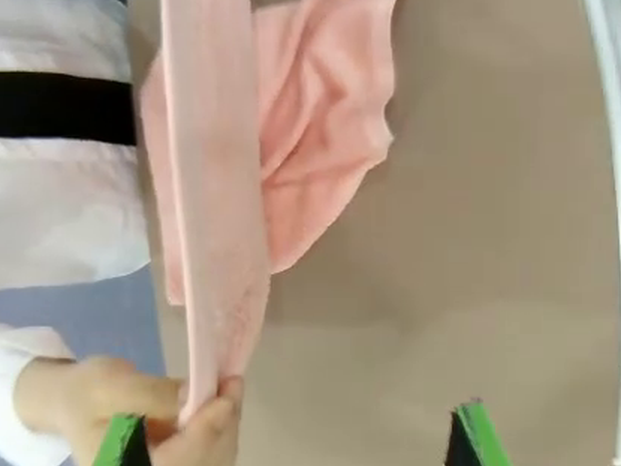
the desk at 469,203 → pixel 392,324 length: 6.5 inches
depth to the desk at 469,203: 22.8 inches
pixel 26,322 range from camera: 83.2 inches
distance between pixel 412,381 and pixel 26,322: 80.0 inches
